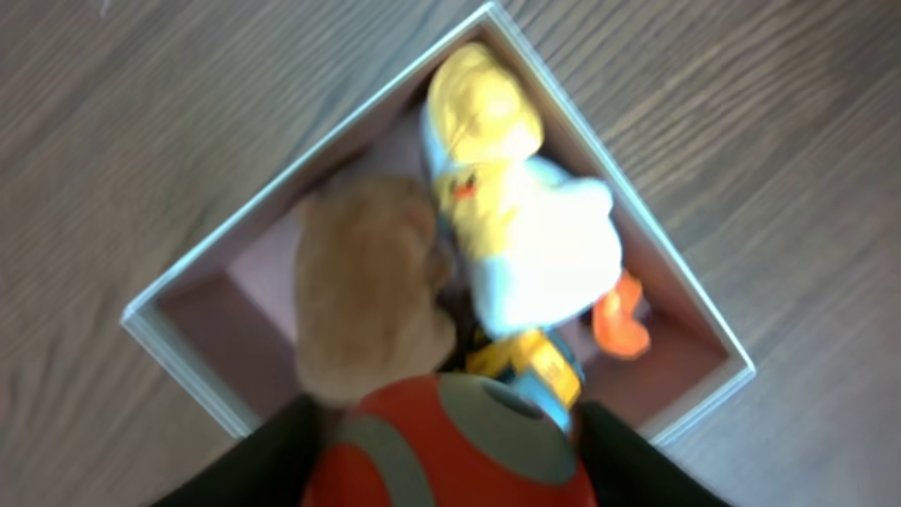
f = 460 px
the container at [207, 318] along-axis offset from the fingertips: 4.9 inches.
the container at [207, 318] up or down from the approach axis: Down.
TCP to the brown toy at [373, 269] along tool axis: 4.3 inches.
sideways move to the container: 4.9 inches to the left.
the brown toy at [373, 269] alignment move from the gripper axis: 1.4 inches to the left, 0.9 inches down.
